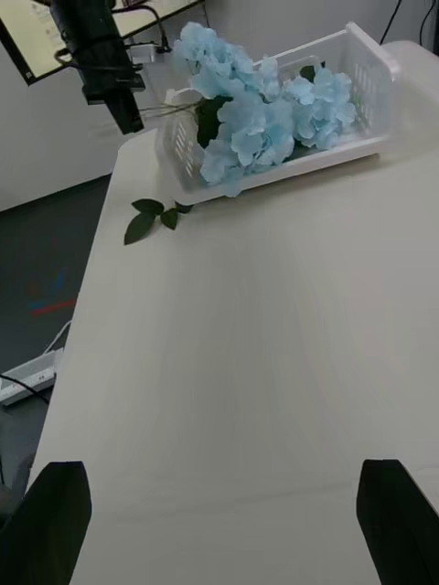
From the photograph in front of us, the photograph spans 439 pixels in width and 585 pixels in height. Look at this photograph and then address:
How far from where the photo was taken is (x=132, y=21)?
1588 millimetres

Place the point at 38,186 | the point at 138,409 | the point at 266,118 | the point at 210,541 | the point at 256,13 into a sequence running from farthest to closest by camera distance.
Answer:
the point at 38,186 → the point at 256,13 → the point at 266,118 → the point at 138,409 → the point at 210,541

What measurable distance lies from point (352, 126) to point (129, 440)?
0.612m

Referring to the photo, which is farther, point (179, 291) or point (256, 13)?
point (256, 13)

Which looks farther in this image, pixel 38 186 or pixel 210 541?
pixel 38 186

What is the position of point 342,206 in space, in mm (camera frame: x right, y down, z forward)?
(183, -126, 514)

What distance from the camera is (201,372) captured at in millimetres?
412

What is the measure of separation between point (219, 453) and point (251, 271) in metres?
0.240

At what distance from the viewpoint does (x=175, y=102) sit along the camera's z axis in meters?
0.693

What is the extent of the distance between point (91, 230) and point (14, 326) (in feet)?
2.375

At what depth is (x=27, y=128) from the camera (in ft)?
7.592

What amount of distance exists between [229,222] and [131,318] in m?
0.216

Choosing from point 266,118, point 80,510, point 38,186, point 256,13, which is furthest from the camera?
point 38,186

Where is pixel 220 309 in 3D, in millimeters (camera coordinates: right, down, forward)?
(8, 20, 464)

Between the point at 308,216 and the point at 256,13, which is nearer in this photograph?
the point at 308,216

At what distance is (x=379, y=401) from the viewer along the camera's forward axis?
0.329m

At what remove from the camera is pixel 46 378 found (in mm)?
1449

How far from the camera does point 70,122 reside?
231.7 cm

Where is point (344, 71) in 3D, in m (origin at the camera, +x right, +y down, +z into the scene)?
(0.248, -0.426, 0.682)

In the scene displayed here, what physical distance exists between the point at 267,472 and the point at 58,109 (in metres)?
2.567

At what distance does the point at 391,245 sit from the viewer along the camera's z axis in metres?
0.440

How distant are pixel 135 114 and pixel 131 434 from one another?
471mm

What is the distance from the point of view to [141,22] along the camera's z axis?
159.3cm
